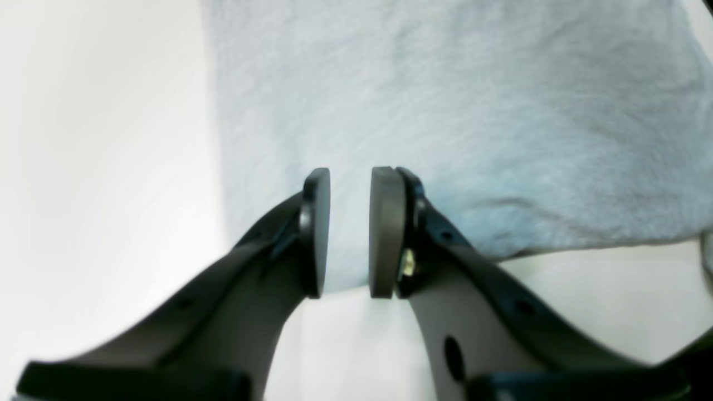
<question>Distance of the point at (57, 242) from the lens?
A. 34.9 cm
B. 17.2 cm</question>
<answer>B</answer>
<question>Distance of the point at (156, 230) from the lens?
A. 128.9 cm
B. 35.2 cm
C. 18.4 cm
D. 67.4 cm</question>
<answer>C</answer>
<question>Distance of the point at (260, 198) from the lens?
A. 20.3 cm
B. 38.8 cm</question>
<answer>A</answer>
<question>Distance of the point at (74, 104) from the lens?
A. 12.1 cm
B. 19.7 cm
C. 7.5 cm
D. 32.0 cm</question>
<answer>B</answer>
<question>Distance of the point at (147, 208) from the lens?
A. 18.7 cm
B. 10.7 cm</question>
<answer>A</answer>
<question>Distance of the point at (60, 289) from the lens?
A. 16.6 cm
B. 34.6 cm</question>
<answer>A</answer>
